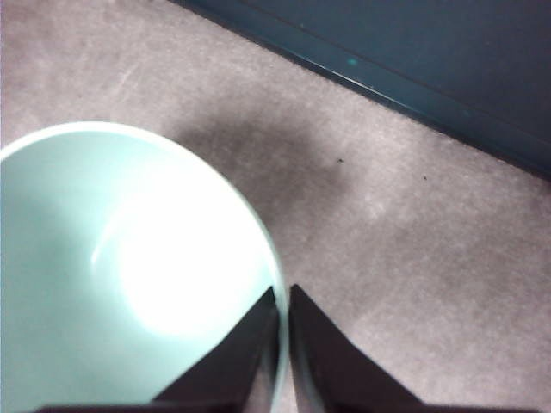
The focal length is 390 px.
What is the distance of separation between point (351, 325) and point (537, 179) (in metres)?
0.091

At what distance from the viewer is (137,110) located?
18.3 centimetres

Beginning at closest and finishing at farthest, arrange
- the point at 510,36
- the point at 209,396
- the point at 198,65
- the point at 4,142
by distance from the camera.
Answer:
the point at 209,396, the point at 510,36, the point at 198,65, the point at 4,142

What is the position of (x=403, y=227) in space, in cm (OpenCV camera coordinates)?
(4.9, 0.9, 15.6)

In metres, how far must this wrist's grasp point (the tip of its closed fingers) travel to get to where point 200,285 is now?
0.054

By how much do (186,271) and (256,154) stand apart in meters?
0.059

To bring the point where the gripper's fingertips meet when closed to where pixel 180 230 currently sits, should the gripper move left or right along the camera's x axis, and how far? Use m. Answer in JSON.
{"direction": "left", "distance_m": 0.044}

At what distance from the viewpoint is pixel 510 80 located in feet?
0.481

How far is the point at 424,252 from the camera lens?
0.155 metres

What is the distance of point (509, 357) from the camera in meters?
0.147

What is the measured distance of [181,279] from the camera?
0.165 m

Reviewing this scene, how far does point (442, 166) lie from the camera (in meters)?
0.154

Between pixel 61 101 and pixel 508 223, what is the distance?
0.208m

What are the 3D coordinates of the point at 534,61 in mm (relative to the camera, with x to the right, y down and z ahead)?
(94, -54, 145)

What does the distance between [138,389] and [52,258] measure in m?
0.063

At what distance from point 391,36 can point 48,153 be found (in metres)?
0.133

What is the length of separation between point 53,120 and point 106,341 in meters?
0.110

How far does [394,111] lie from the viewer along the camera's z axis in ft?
0.521

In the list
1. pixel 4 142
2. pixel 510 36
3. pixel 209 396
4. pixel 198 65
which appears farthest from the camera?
pixel 4 142

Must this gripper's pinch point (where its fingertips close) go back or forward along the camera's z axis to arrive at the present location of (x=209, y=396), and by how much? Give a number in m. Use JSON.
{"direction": "back", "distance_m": 0.055}

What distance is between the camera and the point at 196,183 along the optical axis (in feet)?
0.491

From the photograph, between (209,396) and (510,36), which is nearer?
(209,396)

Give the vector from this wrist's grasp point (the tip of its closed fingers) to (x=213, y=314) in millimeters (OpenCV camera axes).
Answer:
(-29, 16, 38)

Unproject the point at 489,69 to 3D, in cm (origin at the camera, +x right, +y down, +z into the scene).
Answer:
(7.9, -5.2, 14.8)

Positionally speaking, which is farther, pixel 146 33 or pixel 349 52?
pixel 146 33

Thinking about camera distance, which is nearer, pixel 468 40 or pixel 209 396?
pixel 209 396

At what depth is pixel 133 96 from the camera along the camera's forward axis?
0.603 feet
